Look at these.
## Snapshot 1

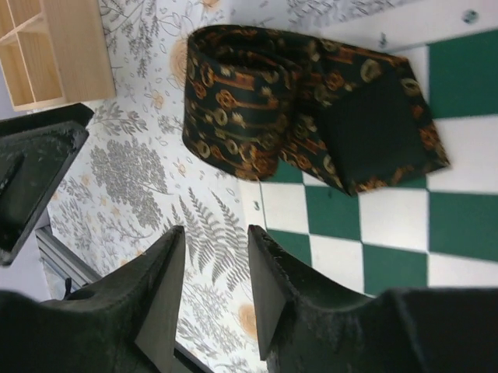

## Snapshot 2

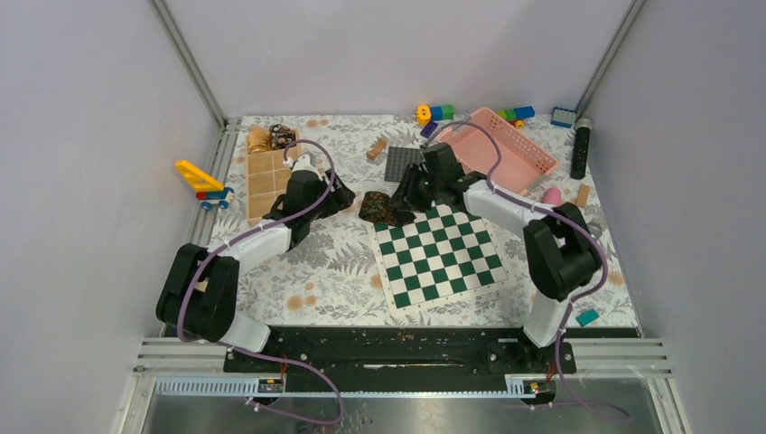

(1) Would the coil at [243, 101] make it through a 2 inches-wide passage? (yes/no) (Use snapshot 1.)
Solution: No.
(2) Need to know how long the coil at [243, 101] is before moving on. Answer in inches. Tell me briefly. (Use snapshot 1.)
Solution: Roughly 5.3 inches.
